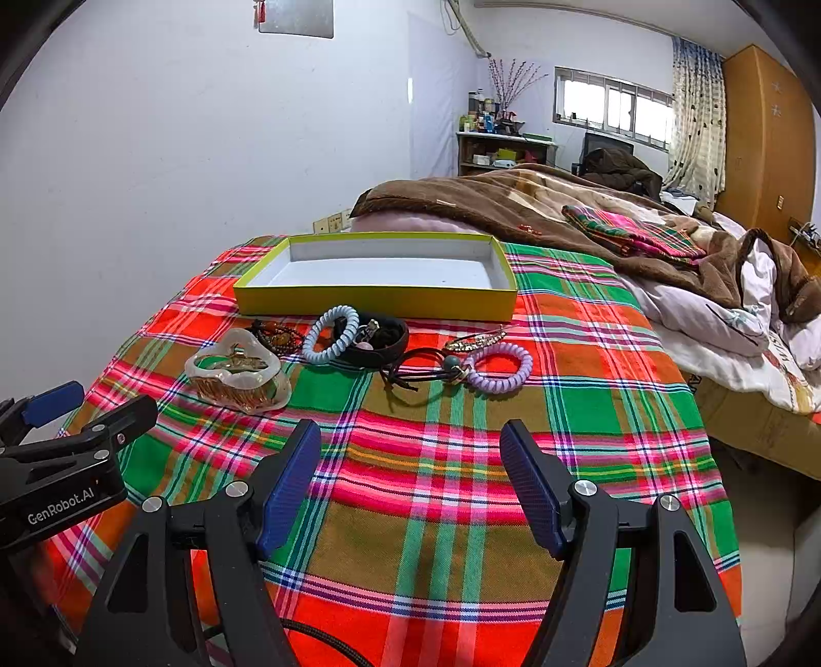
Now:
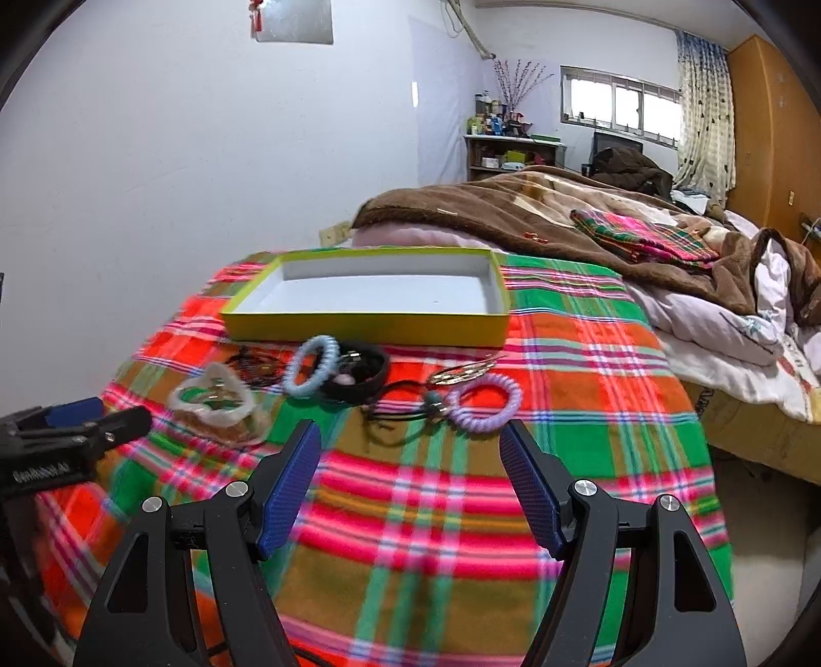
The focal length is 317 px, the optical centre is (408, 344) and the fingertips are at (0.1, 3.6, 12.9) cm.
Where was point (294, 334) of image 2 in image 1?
[307, 308]
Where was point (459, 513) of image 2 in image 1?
[485, 466]
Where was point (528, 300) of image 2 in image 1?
[529, 283]
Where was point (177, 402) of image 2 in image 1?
[193, 368]
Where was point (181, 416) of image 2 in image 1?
[197, 384]
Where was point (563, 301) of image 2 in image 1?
[561, 285]
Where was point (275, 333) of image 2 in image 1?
[288, 307]
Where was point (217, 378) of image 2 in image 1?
[236, 346]
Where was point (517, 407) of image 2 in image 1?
[528, 372]
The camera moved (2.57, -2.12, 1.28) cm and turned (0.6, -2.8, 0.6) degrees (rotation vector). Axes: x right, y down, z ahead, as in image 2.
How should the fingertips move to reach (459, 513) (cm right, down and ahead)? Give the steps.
Match in image 1: (485, 466)
Lens distortion: large, but it mostly cancels out here
Without the rotation = (485, 466) rotated by (-0.6, 2.8, -0.6) degrees = (503, 471)
Shift in x = 503 − 459 = 44 px
Pixels from centre = 503 − 408 = 95 px
Depth = (focal length × move right − pixels from centre × move ahead) / shift = (317 × 2.57 − 95 × 1.28) / 44 = (814.69 − 121.6) / 44 = 693.09 / 44 = 15.8 cm
Right of the camera ≈ 2.9 cm
Down from the camera ≈ 9.5 cm
Offset = (right, down, depth) − fingertips = (2.9, 9.5, 15.8) − (0.1, 3.6, 12.9) = (2.8, 5.9, 2.9) cm
Would closing now pinch that exact spot? no
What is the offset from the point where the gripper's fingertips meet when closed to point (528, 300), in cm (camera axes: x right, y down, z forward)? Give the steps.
Match in image 1: (529, 283)
Lens distortion: too large to triangulate
Estimated depth ≈ 32.2 cm
Right of the camera ≈ 13.0 cm
Down from the camera ≈ -4.7 cm
Offset = (right, down, depth) − fingertips = (13.0, -4.7, 32.2) − (0.1, 3.6, 12.9) = (12.9, -8.3, 19.3) cm
Would closing now pinch that exact spot? no
